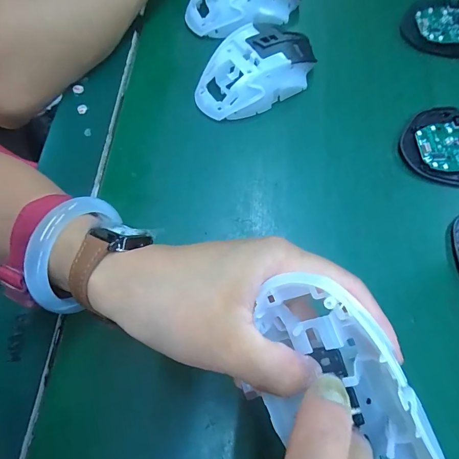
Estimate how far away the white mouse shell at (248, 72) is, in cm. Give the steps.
Opposite edges: (195, 102), (308, 39)
Actual size ≈ 11.3 cm
Apparent size = √((308 − 195)² + (102 − 39)²) = 129 px
Focal length ≈ 350 px
Distance = focal length × actual size ÷ apparent size = 350 × 11.3 ÷ 129 = 30.7 cm
